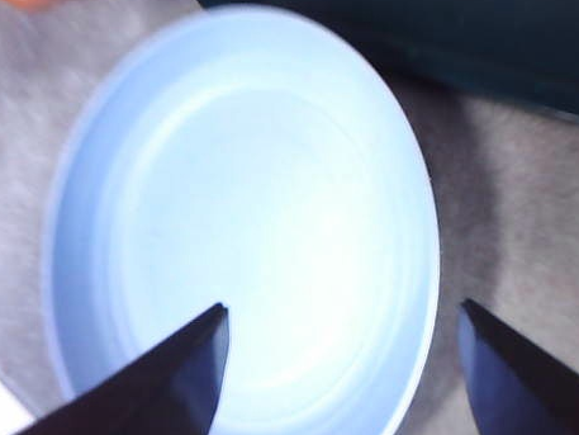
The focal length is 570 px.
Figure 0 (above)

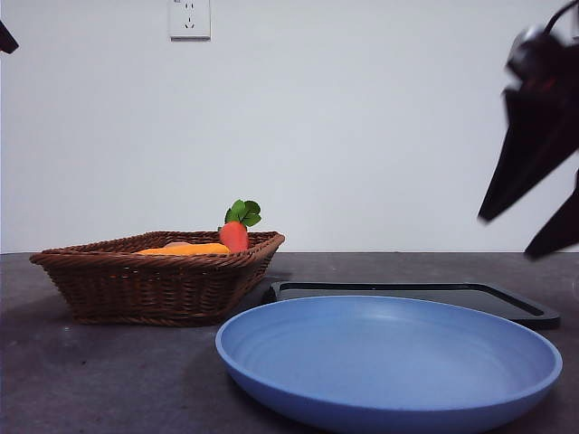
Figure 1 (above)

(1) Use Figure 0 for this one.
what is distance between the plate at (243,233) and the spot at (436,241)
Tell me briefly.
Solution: The distance is about 0.100 m.
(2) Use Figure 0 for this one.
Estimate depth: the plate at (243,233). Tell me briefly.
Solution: Its depth is about 0.249 m.
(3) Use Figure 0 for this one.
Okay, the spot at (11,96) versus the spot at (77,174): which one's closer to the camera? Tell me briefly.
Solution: Looks like the spot at (77,174).
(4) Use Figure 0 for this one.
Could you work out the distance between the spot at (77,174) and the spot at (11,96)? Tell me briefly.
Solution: It's about 0.119 m.
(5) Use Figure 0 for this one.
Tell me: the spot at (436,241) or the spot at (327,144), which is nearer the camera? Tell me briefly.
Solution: The closer one is the spot at (436,241).
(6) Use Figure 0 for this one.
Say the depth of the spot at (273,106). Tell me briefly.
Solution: 0.244 m from the camera.
